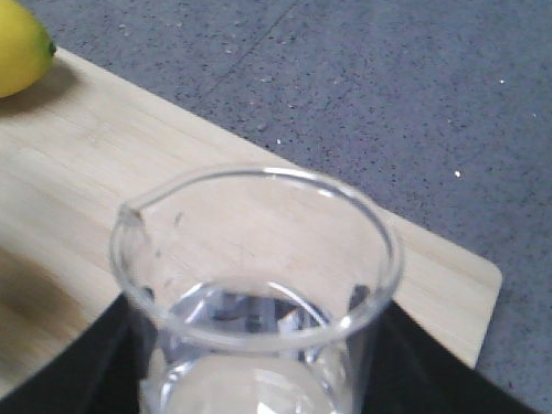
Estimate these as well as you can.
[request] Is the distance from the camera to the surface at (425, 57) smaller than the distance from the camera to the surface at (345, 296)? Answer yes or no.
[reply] No.
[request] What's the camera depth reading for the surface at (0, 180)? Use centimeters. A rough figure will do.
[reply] 29
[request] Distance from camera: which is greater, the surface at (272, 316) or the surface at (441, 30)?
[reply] surface at (441, 30)
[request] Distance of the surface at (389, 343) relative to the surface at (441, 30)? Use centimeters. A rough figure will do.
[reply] 42
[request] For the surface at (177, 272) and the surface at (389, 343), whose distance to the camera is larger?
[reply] surface at (177, 272)
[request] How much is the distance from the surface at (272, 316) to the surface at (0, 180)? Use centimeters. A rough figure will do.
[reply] 21
